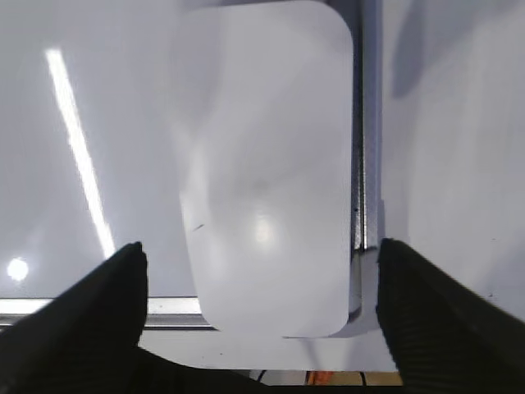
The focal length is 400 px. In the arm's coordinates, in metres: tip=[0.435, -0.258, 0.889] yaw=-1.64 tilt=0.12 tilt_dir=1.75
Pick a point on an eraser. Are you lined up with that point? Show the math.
Eraser: pixel (263, 165)
Going straight down, the gripper lands at: (267, 224)
Offset right in the picture ≈ -0.003 m
Offset up in the picture ≈ 0.023 m
Picture right, in the arm's axes = (cos(yaw), sin(yaw)) = (cos(-1.64), sin(-1.64)) = (-0.069, -0.998)
Picture up, in the arm's axes = (-sin(yaw), cos(yaw)) = (0.998, -0.069)
Move = offset right × picture right + offset up × picture up = -0.003 × (-0.069, -0.998) + 0.023 × (0.998, -0.069) = (0.023, 0.001) m
New position = tip + move = (0.435, -0.258) + (0.023, 0.001) = (0.458, -0.257) m
Distance to move = √(0.023² + 0.001²) = 0.023 m
Lined up (within 0.02 m)? 0.023 ≥ 0.02, so no
